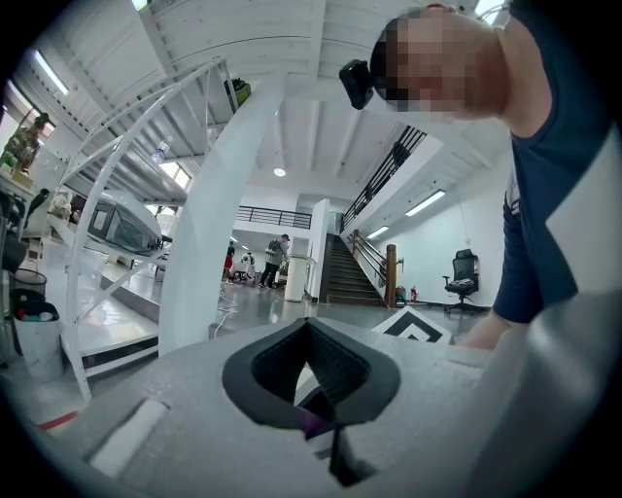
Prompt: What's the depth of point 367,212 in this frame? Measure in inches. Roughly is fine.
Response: It's about 165 inches away.

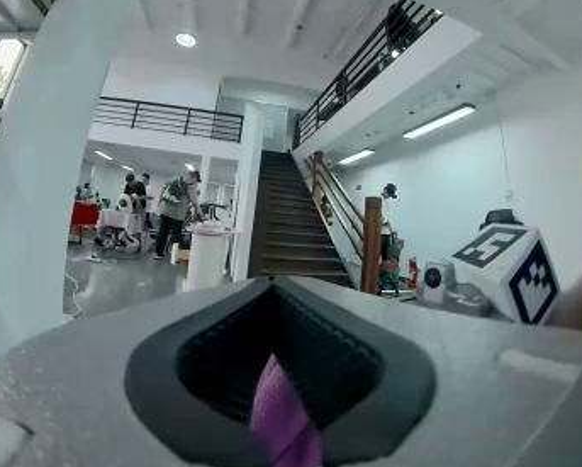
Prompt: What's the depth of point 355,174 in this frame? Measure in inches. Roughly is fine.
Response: It's about 227 inches away.

